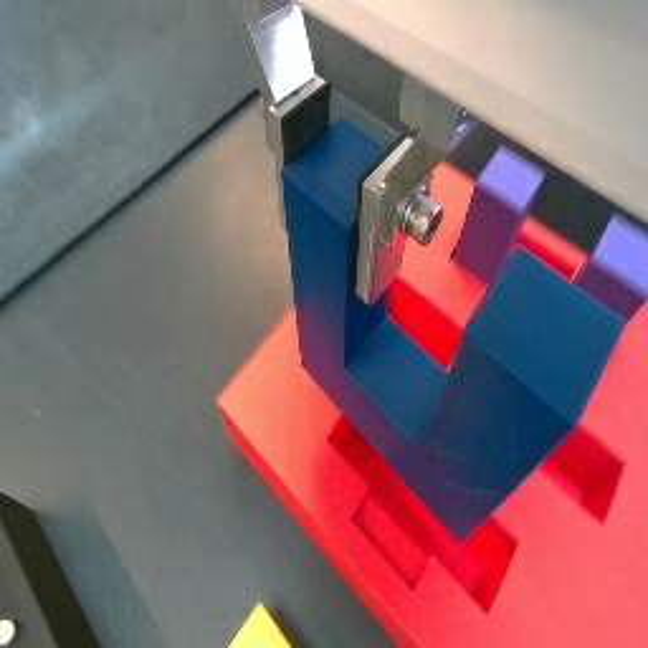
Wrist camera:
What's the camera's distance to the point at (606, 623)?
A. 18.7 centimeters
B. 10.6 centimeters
A. 18.7 centimeters
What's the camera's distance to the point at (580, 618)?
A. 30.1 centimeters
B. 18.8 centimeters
B. 18.8 centimeters
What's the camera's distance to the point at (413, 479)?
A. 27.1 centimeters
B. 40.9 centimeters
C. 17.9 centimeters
C. 17.9 centimeters
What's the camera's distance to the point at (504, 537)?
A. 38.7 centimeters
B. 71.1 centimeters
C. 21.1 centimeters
C. 21.1 centimeters
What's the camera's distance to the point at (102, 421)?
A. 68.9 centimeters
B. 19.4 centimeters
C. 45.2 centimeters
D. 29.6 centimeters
D. 29.6 centimeters
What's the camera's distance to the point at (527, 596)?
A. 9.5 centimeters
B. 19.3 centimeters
B. 19.3 centimeters
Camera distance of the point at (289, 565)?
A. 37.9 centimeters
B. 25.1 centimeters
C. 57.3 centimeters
B. 25.1 centimeters
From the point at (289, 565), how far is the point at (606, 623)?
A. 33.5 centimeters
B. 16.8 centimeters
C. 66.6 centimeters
B. 16.8 centimeters
